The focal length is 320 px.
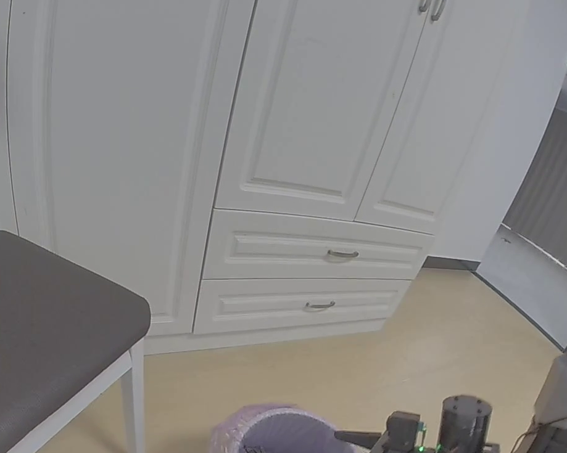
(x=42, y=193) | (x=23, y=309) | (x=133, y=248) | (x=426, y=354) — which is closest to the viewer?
(x=23, y=309)

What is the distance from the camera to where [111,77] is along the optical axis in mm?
499

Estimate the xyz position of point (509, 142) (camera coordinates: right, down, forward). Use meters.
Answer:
(1.531, -0.652, 2.028)

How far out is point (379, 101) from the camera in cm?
76.7

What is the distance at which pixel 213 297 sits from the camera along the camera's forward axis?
2.609 feet

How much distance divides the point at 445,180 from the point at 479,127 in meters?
0.204

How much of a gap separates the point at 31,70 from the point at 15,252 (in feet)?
1.001

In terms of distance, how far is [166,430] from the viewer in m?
0.592

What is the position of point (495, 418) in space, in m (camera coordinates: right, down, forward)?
(0.844, 0.654, 0.961)

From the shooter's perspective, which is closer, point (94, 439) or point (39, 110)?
point (39, 110)

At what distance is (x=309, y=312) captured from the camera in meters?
0.989

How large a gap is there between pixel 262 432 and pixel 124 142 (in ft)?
1.879

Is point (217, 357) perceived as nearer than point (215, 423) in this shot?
No

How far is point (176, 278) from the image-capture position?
723 mm

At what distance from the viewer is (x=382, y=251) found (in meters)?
1.009

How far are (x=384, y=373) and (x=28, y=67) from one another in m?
1.240

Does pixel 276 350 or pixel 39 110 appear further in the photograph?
pixel 276 350

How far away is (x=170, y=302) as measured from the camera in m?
0.743

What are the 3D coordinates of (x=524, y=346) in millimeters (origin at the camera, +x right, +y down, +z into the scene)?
(1461, 597, 1595)

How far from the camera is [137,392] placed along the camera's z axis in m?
0.388

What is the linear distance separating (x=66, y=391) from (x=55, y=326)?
0.274ft

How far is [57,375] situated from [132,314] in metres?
0.117

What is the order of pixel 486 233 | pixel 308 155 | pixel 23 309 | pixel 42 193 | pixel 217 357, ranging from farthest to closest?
pixel 486 233 → pixel 217 357 → pixel 308 155 → pixel 42 193 → pixel 23 309
